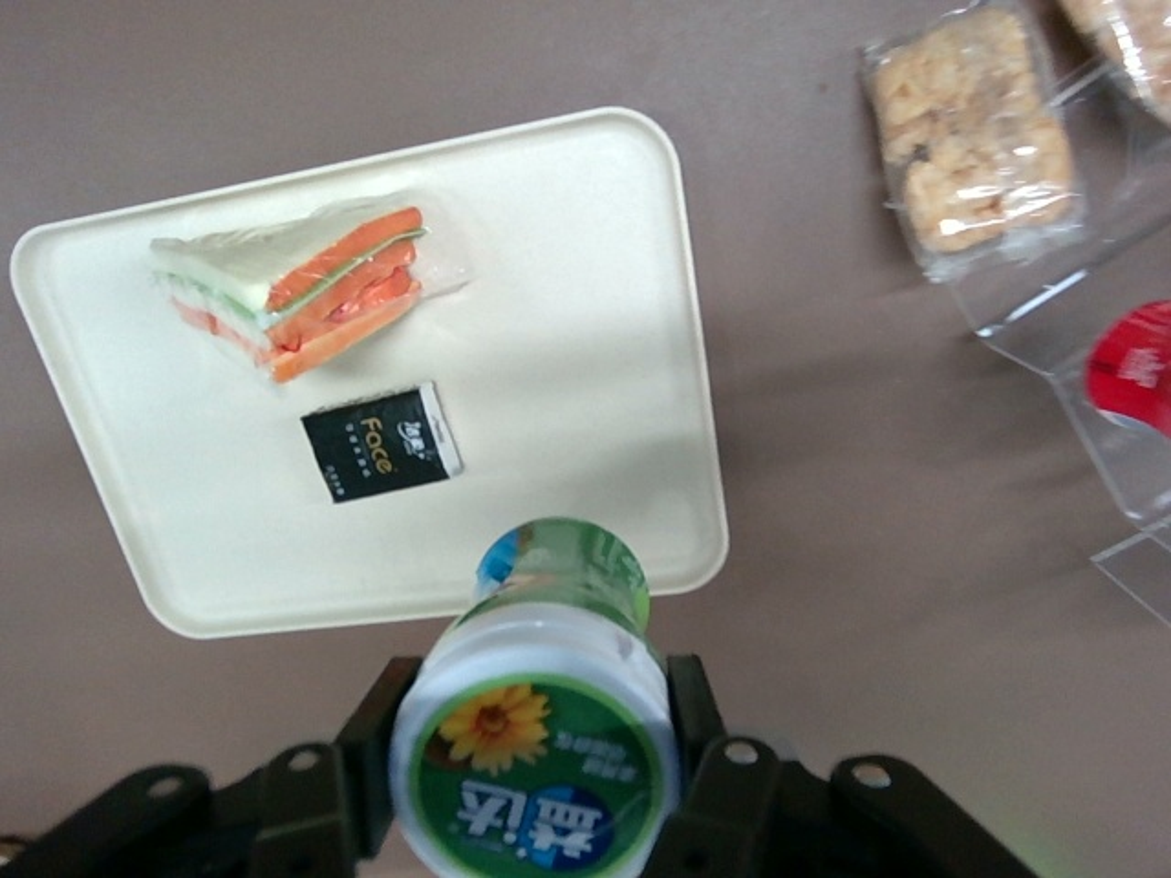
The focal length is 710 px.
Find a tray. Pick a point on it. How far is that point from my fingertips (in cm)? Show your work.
Where the fingertips would meet: pixel (549, 682), depth ≈ 15.5 cm
Tray: pixel (562, 361), depth ≈ 38.9 cm
Forward = object depth − fingertip depth = 38.9 − 15.5 = 23.4 cm
Right of the fingertips ≈ -0.7 cm
Down from the fingertips ≈ -9.7 cm
Total distance = √(forward² + right² + down²) = √(23.4² + (-0.7)² + (-9.7)²) = 25.3 cm
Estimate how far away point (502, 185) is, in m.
0.363
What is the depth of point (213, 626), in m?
0.473
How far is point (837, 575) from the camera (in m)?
0.416
